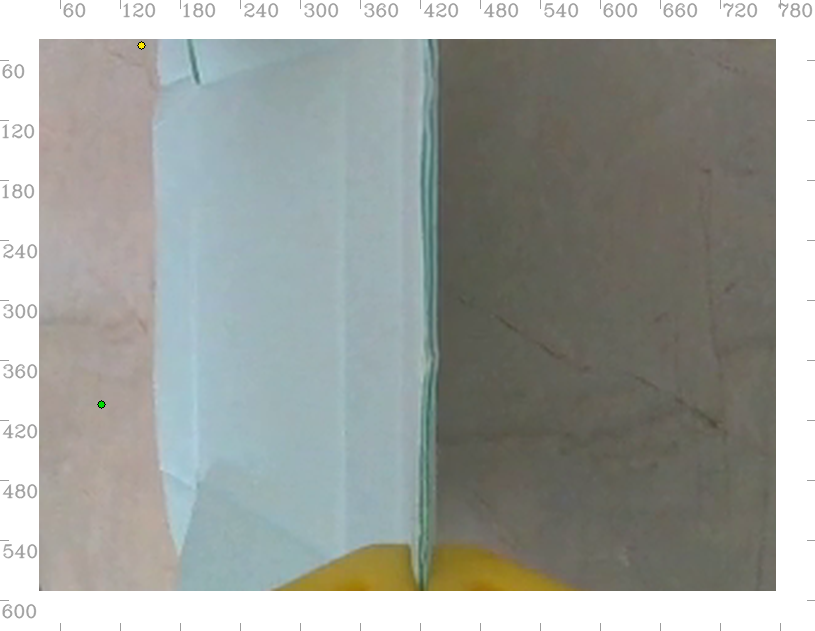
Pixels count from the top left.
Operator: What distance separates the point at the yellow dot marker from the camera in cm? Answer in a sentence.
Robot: The camera is separated from the point at the yellow dot marker by 38.0 cm.
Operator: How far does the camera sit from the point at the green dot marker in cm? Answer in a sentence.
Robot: Relative to the camera, the point at the green dot marker sits at a depth of 40.9 cm.
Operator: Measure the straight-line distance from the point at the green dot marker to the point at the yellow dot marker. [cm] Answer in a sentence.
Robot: The actual distance between the point at the green dot marker and the point at the yellow dot marker is close to 15.0 cm.
